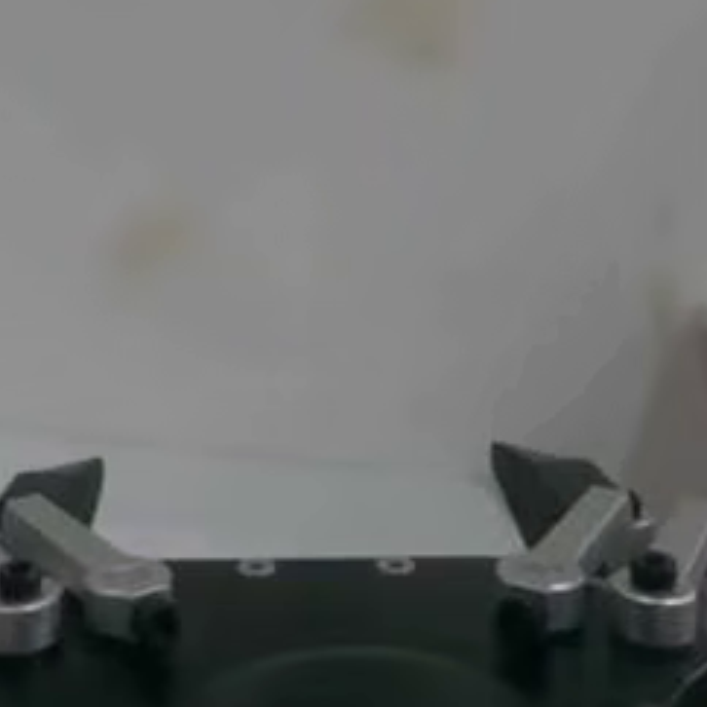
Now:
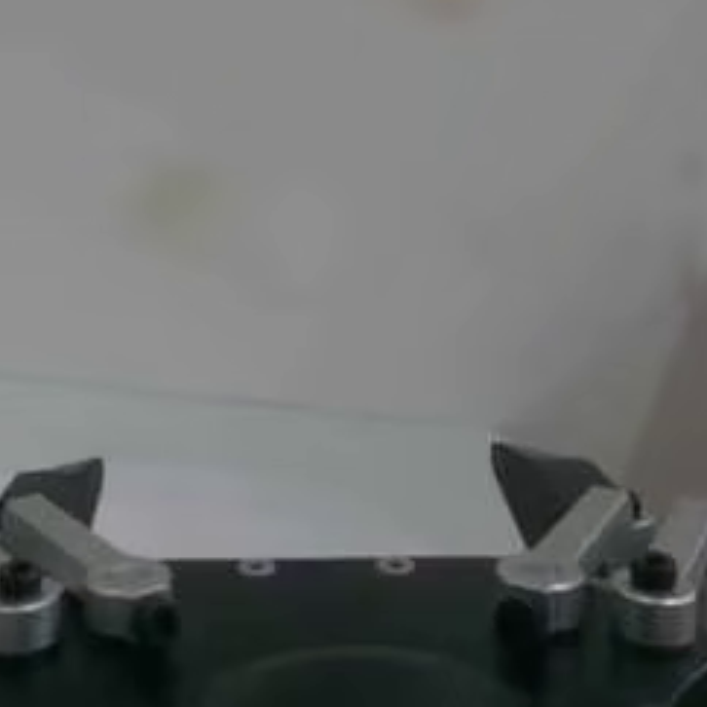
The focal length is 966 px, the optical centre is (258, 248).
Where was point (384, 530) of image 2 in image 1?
hidden
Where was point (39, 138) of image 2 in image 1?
[13, 187]
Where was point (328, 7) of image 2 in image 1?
[303, 58]
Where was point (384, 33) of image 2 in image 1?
[358, 84]
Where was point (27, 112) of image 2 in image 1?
[1, 161]
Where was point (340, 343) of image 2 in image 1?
[314, 392]
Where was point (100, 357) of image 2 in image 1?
[73, 406]
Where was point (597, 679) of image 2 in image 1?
on the gripper
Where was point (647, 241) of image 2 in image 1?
[620, 290]
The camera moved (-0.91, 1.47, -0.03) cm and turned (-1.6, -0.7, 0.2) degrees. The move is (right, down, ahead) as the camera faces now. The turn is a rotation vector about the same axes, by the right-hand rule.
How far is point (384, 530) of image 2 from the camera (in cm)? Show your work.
Same point in image 1: hidden, so can't triangulate
Depth by eye ≈ 52.7 cm
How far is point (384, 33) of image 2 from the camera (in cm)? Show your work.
Same point in image 1: (358, 84)
Lens distortion: small
With the camera's turn undone = (358, 84) rotated by (1.6, 0.7, -0.2) degrees = (370, 55)
Parallax in y = 55 - 33 = 22 px
Pixels from centre = 55 - 248 = -193 px
Depth = (focal length * move down - pixels from centre * move ahead) / parallax = (966 * 1.47 - (-193) * (-0.03)) / 22 = (1420.02 - 5.79) / 22 = 1414.23 / 22 = 64.3 cm
